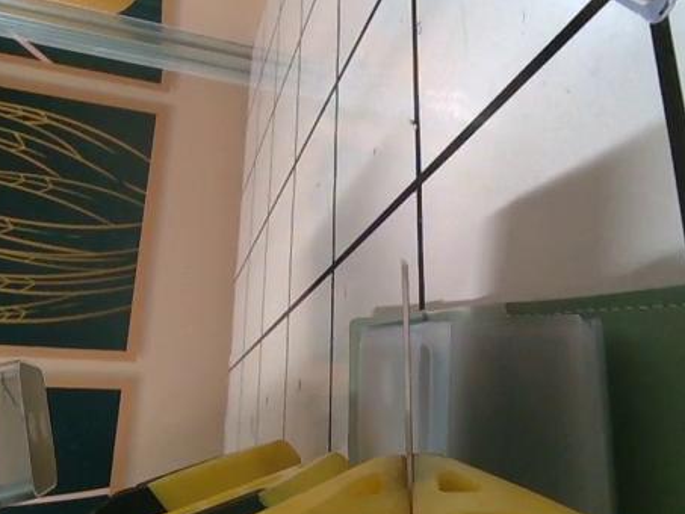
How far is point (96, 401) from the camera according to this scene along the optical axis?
67.9 centimetres

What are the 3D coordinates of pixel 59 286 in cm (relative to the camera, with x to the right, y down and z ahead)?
(-31.9, 3.4, 70.6)

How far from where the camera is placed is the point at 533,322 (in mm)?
111

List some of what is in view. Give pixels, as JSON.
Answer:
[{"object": "card", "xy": [406, 356]}]

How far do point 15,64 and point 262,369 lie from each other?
56.4 cm

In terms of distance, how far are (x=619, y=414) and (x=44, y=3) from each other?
0.860 m

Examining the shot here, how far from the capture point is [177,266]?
2.436ft

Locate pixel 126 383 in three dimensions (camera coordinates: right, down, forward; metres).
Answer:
(-0.242, 0.143, 0.692)

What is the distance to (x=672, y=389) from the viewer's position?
0.078 m

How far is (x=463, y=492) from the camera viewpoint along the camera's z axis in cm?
7.6

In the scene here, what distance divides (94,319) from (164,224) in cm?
13.8

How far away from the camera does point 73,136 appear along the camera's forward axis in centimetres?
76.2

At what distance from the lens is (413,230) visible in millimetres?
191

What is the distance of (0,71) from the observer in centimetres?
76.2

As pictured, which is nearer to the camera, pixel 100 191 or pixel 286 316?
pixel 286 316

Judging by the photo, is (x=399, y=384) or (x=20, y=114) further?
(x=20, y=114)

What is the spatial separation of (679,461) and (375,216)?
0.535 ft

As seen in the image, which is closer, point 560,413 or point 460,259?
point 560,413
